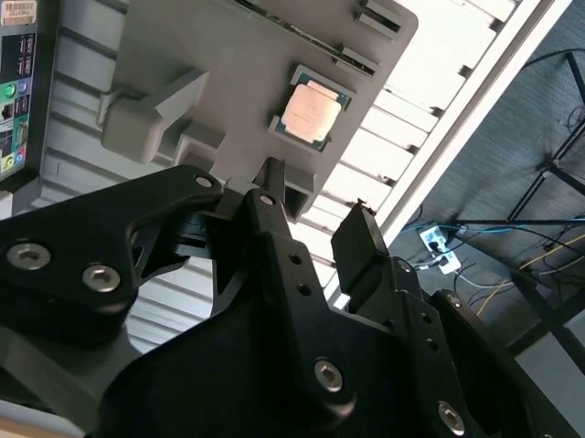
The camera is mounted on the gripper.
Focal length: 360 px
From where this photo was taken, how far away is the point at 59,175?
A) 65.9 cm
B) 37.6 cm
B
Quick check: how far is the point at 353,300 from the point at 368,46?
A) 24.6 cm
B) 50.9 cm
C) 11.9 cm
D) 105.2 cm
A
I need to know which of the point at 366,250 and the point at 430,337 is farther from the camera.
A) the point at 366,250
B) the point at 430,337
A
Please report the distance between the lens and the point at 340,348.
A) 3.4 cm
B) 1.6 cm
C) 6.9 cm
C
Which of the two, the point at 353,300 or the point at 368,46, is further from the camera?
A) the point at 368,46
B) the point at 353,300
A
What's the distance from my viewpoint to the point at 388,77?
A) 31.1 cm
B) 17.4 cm
A
